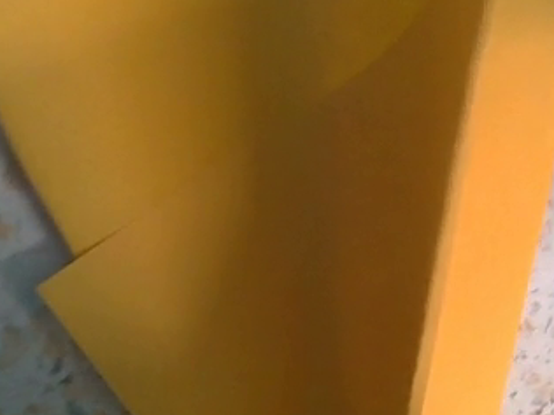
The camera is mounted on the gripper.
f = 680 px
The spot at pixel column 72, row 239 and the spot at pixel column 472, row 79: which one is nearer to the camera?
spot at pixel column 72, row 239
Can you tell me whether the spot at pixel column 532, row 42 or the spot at pixel column 269, row 104 is closer to the camera?
spot at pixel column 269, row 104
In this picture, how far from the camera is the spot at pixel column 533, row 380 in cm?
11.2
Give me the depth of the spot at pixel column 25, row 95. [cm]
7.8
What's the depth of the spot at pixel column 297, row 244 in this frame in cm?
8.9
